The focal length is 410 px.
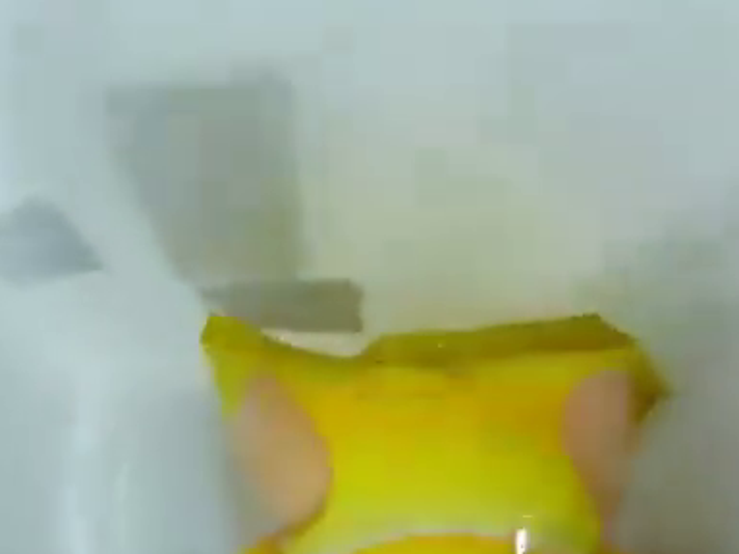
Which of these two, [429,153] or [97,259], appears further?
[97,259]

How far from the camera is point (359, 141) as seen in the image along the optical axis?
70 millimetres

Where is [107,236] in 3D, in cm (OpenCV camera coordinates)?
(-6.7, -1.2, 8.8)

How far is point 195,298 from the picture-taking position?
107 millimetres

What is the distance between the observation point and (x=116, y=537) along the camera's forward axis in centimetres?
12.1

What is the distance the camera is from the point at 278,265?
3.84 inches

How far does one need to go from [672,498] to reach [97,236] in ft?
0.57

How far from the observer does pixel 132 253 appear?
93mm

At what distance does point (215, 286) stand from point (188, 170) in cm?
3.7

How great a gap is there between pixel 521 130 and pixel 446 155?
0.01 m

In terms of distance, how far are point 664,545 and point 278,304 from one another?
0.448ft

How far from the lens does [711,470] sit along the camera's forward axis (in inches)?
2.76

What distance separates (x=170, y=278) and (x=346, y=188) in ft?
0.18

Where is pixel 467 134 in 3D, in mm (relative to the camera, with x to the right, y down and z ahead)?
(16, -25, 67)

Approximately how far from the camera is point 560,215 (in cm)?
7.7

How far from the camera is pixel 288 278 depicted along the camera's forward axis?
101 mm

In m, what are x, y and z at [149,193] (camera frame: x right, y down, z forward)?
(-0.048, -0.019, 0.079)

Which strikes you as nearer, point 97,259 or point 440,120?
point 440,120

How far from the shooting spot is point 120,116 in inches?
2.53

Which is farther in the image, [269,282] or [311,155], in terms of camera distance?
[269,282]

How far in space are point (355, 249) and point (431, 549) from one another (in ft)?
0.21
